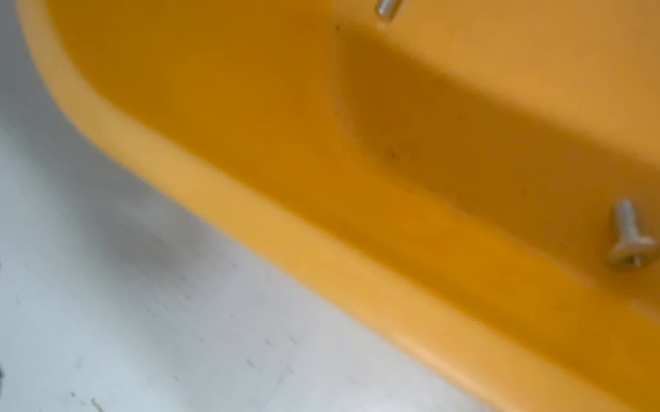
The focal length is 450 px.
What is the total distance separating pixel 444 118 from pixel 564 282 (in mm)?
47

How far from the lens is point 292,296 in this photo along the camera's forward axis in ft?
0.411

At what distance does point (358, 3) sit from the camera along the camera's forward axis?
0.425ft

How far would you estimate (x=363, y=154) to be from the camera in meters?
0.120

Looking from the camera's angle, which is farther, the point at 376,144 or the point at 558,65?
the point at 376,144

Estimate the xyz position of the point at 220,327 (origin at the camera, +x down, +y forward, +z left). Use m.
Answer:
(0.032, 0.136, 0.029)

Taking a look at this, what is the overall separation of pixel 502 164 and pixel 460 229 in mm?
17

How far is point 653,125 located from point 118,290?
0.509 feet

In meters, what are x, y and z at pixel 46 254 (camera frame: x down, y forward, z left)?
(0.017, 0.181, 0.091)

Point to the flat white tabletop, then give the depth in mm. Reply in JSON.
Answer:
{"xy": [193, 329], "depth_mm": 141}

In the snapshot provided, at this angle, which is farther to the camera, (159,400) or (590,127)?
(159,400)

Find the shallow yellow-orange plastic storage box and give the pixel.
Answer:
[571,383]

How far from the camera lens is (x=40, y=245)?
0.184 m

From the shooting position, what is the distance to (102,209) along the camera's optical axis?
0.558ft

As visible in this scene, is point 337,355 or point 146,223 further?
point 146,223

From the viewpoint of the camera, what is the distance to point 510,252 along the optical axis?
94mm

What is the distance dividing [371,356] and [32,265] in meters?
0.132

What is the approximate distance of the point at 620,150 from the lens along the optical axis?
0.087 metres

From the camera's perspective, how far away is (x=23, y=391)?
0.577 feet
